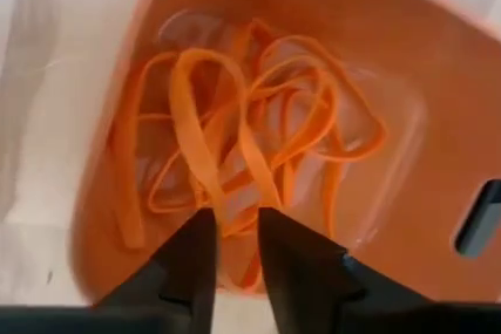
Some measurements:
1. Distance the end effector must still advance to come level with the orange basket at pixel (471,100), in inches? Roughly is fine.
2
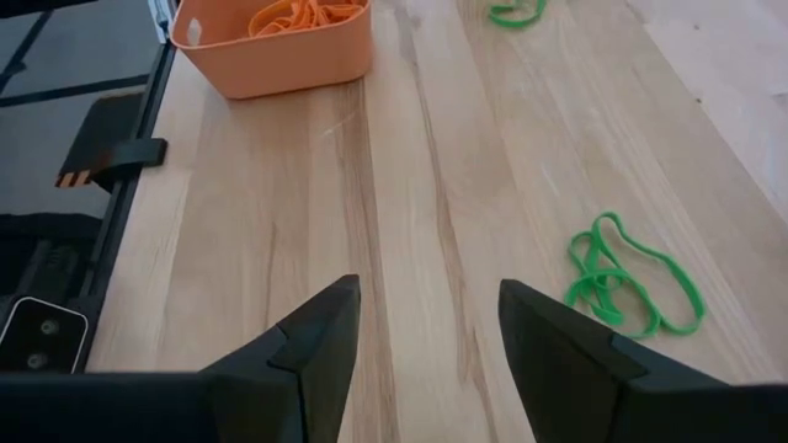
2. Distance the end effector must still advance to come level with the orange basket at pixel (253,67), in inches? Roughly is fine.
9
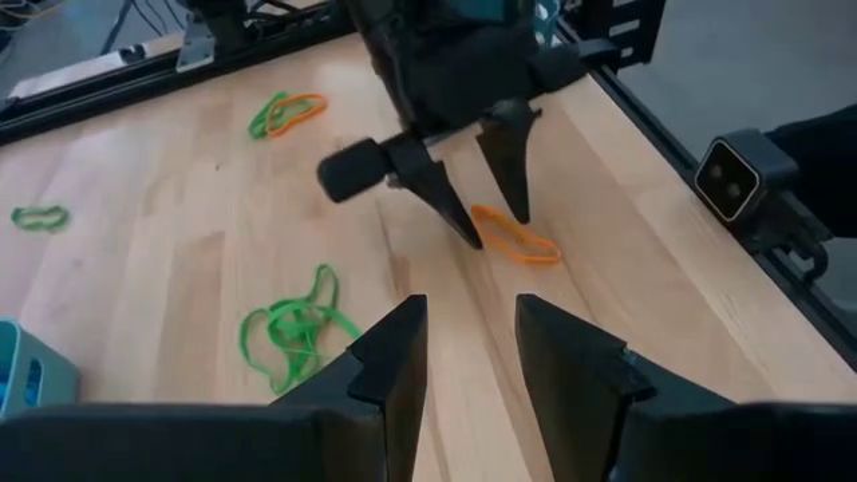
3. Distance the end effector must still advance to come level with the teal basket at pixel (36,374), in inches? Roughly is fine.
6
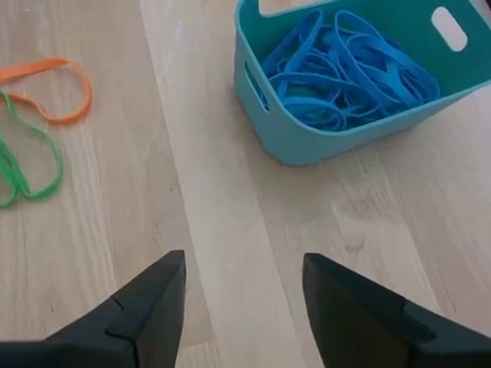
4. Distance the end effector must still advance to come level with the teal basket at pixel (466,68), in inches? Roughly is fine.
6
